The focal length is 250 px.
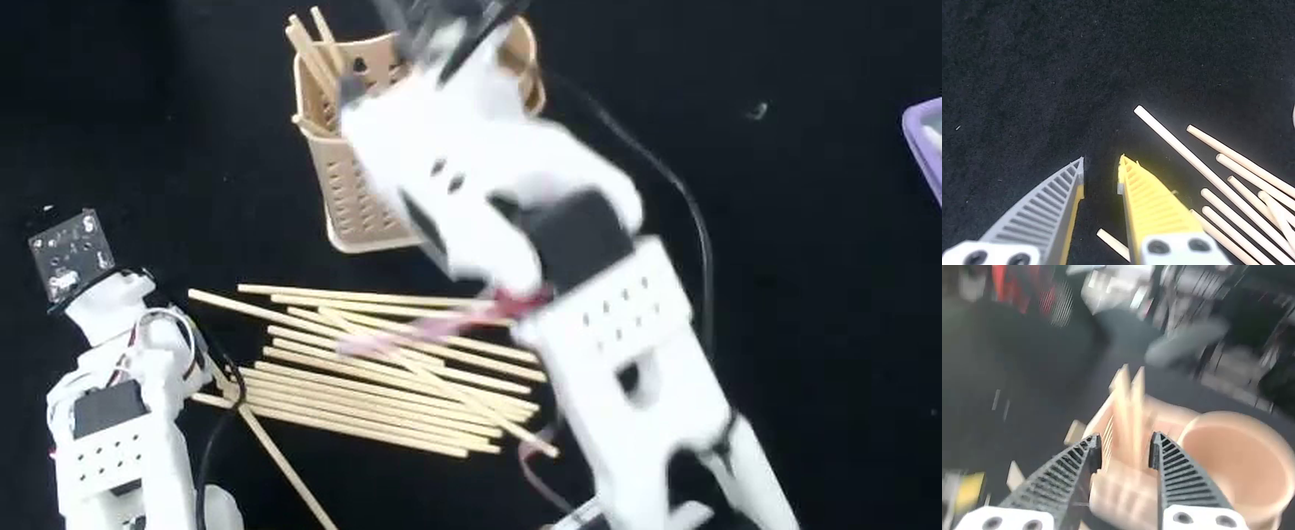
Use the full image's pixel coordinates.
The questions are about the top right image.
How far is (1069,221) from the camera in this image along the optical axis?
10.1 cm

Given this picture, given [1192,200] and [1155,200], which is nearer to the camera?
[1155,200]

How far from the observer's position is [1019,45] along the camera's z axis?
16.3 cm

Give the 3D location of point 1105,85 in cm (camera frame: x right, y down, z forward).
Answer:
(-0.5, -2.9, 16.5)

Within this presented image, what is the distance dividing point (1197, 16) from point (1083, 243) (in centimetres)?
16.9

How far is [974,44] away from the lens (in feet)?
0.529

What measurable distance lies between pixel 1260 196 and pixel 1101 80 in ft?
0.420

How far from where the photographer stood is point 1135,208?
9.8 cm

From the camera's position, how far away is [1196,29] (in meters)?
0.176

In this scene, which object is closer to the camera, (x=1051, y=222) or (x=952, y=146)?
(x=1051, y=222)

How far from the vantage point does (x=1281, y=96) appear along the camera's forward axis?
0.175m

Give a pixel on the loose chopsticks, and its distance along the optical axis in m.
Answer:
[1240, 188], 0.163 m

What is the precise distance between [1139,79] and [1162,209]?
9.7 cm

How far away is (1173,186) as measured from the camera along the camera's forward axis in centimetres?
16.1

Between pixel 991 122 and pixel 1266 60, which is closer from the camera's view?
pixel 991 122

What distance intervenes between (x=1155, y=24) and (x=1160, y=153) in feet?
0.290

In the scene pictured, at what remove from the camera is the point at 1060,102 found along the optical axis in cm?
16.1

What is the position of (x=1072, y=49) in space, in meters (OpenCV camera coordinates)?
(-0.026, -0.053, 0.166)
